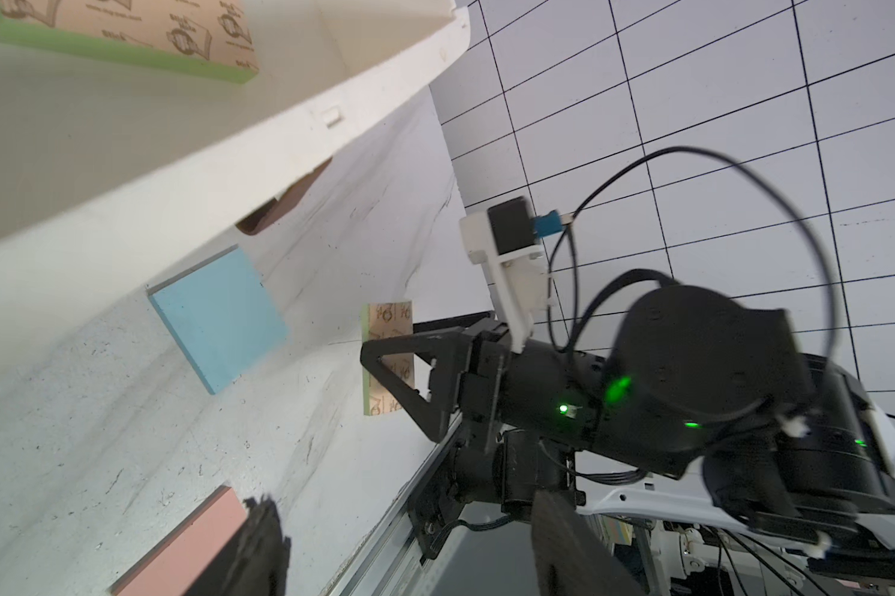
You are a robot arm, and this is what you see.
Which way, and how far, should the hand shift sideways to be centered on the blue sticky note located at column 215, row 306 in cm? Return JSON. Positive means right.

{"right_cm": -13.7}

By how much should the gripper move forward to bring its tips level with the blue sticky note located at column 215, row 306 in cm? Return JSON.

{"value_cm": 19.8}

